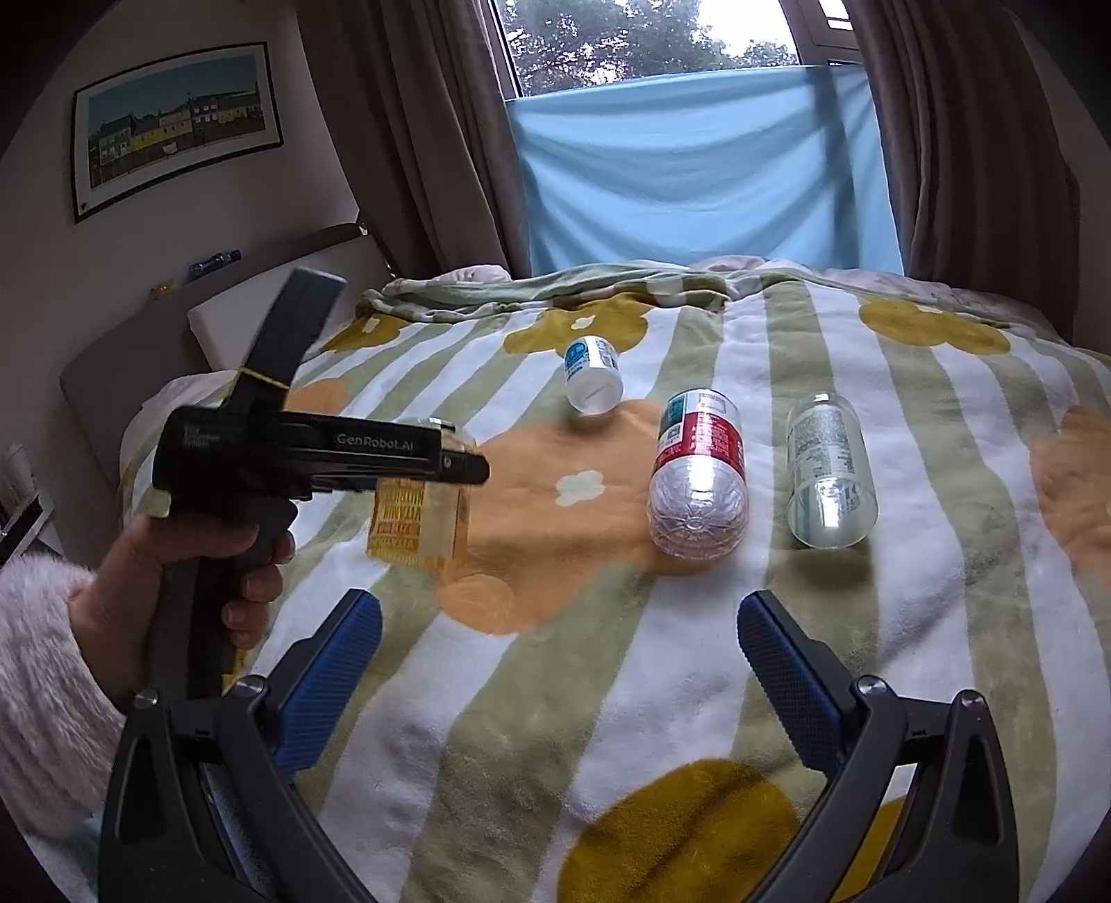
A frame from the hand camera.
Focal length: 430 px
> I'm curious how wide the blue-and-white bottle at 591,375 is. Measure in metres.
0.058 m
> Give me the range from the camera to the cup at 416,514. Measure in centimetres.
21.6 cm
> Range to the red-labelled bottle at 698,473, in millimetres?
246 mm
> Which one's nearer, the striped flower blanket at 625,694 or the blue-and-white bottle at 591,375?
The striped flower blanket
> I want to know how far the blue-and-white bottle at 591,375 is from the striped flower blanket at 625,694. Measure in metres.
0.320 m
